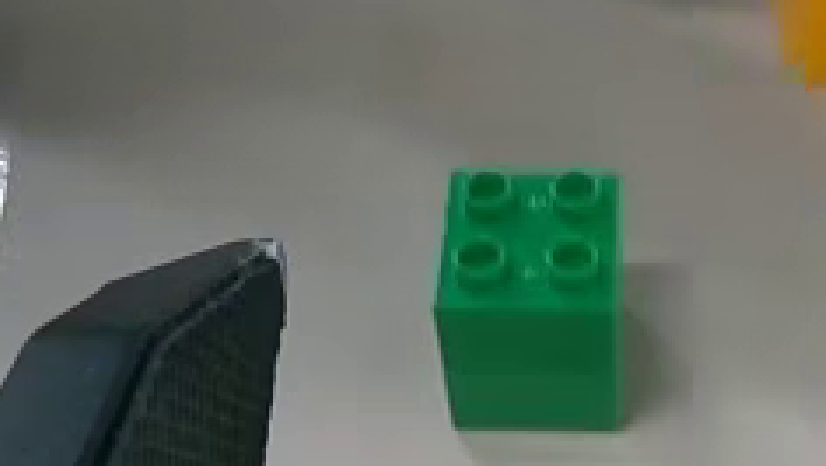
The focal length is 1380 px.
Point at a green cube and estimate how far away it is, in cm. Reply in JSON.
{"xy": [530, 247], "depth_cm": 22.2}
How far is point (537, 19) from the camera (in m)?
0.31
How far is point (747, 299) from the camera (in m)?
0.25
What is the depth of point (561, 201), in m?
0.22
